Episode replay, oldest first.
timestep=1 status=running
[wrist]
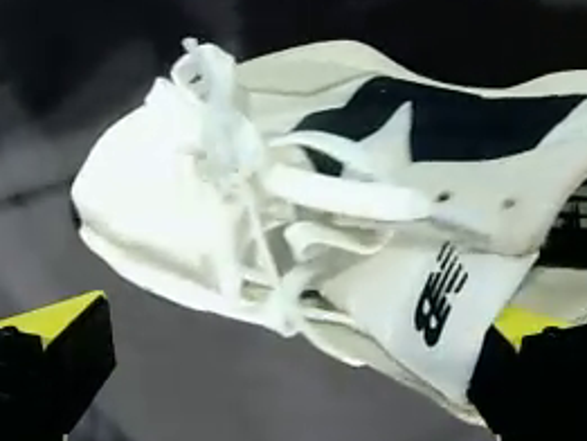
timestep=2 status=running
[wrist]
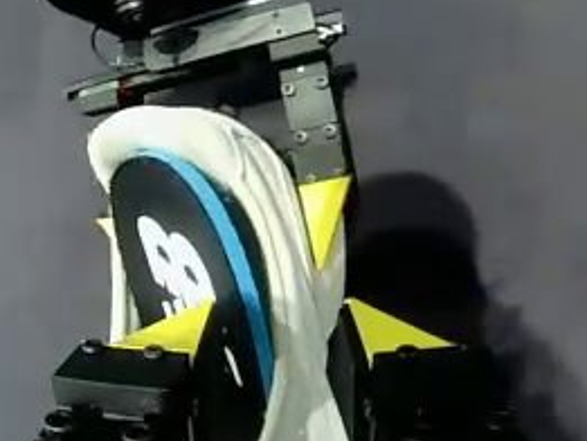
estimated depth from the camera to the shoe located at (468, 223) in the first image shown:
10.8 cm
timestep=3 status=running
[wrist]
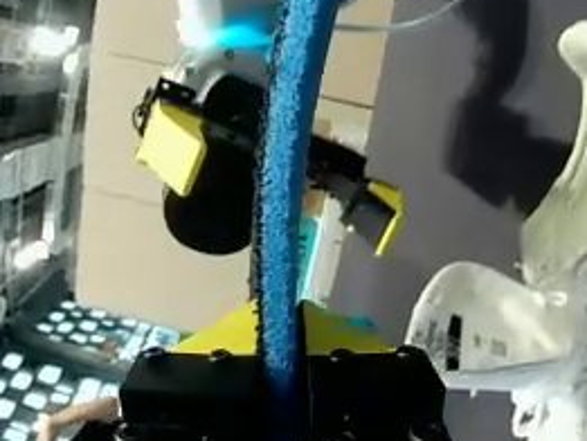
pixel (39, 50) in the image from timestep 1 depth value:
23.6 cm
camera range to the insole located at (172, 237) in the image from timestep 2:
14.3 cm
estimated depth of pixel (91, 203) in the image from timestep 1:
18.6 cm
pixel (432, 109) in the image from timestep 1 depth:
12.7 cm
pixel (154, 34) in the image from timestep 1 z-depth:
21.5 cm
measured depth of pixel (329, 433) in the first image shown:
27.2 cm
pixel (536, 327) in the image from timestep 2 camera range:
21.3 cm
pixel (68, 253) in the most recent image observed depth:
706.4 cm
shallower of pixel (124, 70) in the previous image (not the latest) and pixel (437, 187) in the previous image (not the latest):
Pixel (124, 70) in the previous image (not the latest)
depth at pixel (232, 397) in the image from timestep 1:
28.0 cm
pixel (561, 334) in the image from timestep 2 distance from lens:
21.0 cm
